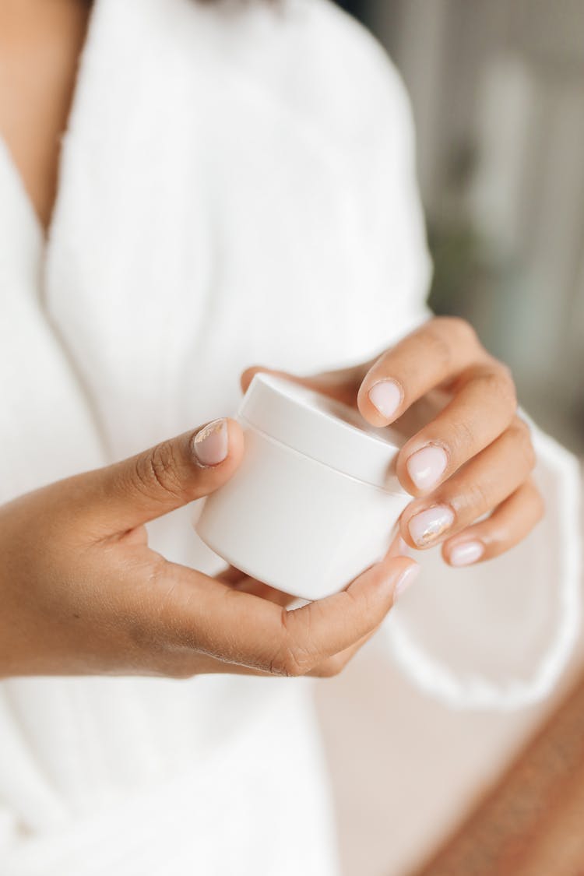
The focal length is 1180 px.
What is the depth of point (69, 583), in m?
0.387
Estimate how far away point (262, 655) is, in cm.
38.1
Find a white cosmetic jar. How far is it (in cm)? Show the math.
Pixel: (304, 492)
Endpoints: (293, 594), (317, 392)
Span in pixels = √((317 − 293)² + (594 − 392)²) = 203 px
Actual span ≈ 6.6 cm
Distance = focal length × actual span / span in pixels = 1180 × 6.6 / 203 = 38.4 cm
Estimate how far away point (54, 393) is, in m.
0.476
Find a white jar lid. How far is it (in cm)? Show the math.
Pixel: (323, 430)
Endpoints: (248, 392), (406, 493)
Span in pixels = √((406 − 248)² + (493 − 392)²) = 188 px
Actual span ≈ 6.0 cm
Distance = focal length × actual span / span in pixels = 1180 × 6.0 / 188 = 37.7 cm
